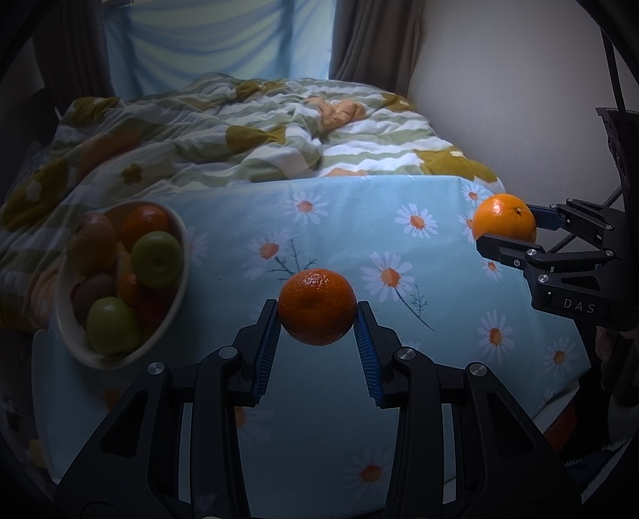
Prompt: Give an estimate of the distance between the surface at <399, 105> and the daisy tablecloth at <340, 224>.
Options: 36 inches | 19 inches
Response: 36 inches

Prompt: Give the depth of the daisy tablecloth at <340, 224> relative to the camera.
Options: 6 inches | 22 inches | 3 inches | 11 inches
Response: 11 inches

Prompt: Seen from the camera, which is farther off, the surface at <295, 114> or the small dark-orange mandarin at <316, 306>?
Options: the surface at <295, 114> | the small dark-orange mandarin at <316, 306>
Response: the surface at <295, 114>

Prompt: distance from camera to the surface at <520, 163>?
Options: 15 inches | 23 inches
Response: 23 inches

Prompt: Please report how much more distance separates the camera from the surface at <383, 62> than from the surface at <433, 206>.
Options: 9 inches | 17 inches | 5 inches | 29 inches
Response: 29 inches

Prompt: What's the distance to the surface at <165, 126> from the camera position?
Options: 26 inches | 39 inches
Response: 26 inches

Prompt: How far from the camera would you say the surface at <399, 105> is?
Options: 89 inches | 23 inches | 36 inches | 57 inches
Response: 36 inches

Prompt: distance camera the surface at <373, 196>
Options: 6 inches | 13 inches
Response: 13 inches

